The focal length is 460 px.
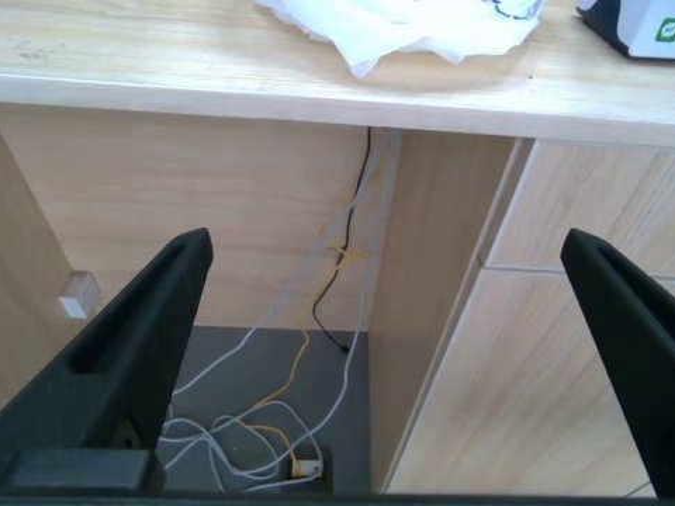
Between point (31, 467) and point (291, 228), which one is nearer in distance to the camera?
point (31, 467)

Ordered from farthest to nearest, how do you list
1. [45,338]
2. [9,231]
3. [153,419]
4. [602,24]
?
[45,338]
[9,231]
[602,24]
[153,419]

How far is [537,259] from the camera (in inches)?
16.17

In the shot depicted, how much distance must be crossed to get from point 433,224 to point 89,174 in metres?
0.700

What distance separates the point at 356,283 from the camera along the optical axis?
1.109 meters

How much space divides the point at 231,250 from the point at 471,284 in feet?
2.367

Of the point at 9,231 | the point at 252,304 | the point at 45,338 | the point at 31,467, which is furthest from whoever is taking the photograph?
the point at 252,304

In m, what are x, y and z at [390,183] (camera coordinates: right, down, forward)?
(0.098, -0.132, 0.884)

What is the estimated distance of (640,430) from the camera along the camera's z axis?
3.68 inches

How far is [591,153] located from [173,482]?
1044 mm

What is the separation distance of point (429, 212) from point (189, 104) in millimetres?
355

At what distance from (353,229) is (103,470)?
917 mm

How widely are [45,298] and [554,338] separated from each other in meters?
1.003

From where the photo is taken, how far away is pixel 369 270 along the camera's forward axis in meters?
1.075

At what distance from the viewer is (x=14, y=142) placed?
2.815 feet

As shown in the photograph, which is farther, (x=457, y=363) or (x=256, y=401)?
(x=256, y=401)

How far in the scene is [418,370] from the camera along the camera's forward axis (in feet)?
1.970

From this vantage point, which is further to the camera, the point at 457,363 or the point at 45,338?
the point at 45,338

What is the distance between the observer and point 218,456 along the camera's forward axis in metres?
1.032

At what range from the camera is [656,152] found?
0.321 m

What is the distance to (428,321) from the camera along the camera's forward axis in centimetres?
56.3

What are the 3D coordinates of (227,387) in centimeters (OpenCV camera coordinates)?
(-27.2, 32.9, 112.6)

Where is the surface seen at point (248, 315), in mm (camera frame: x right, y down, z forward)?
(-239, 166, 1219)
